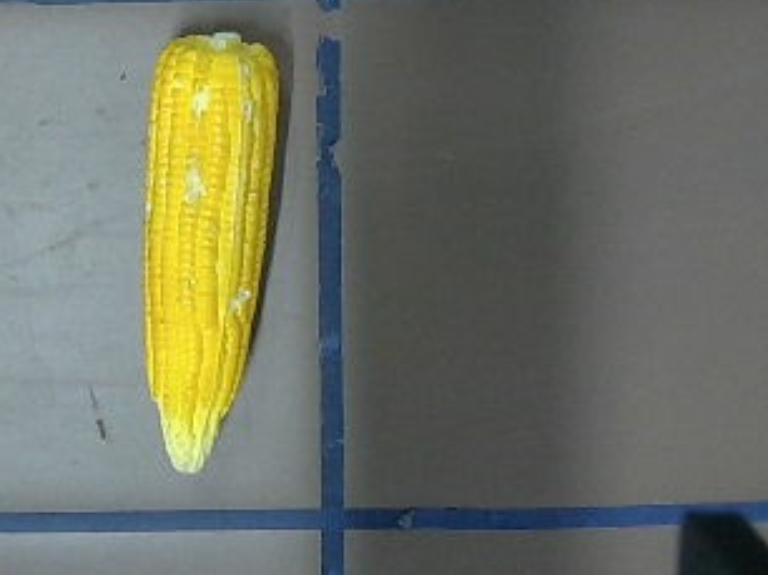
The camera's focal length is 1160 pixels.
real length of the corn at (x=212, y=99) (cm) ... 18.2
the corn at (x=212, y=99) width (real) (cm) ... 4.7
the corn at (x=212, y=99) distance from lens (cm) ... 43.8
